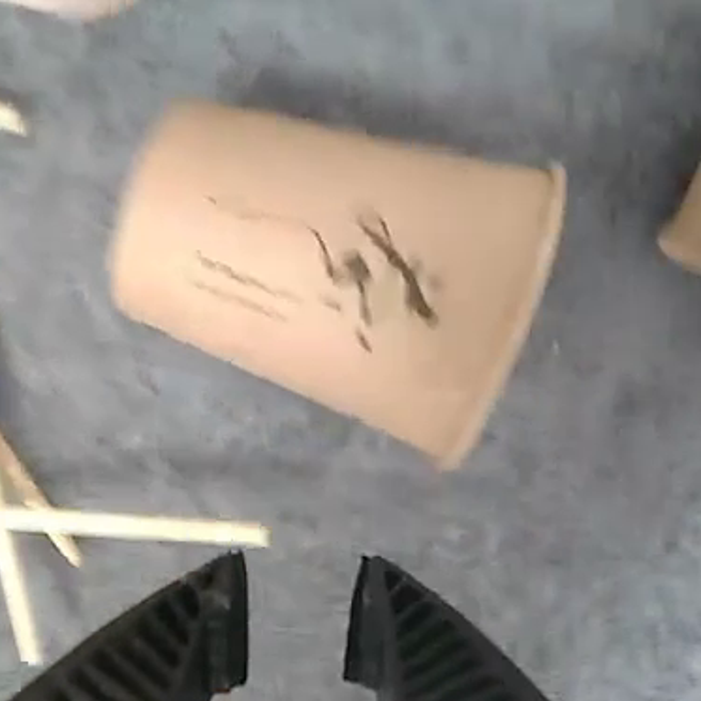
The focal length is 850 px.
From one end to the other, the paper cup seen at (363, 271) is roughly 8 cm.
The range from the camera to the paper cup seen at (363, 271) is 16 cm.
To grasp the paper cup seen at (363, 271), the gripper must open about 5 cm.
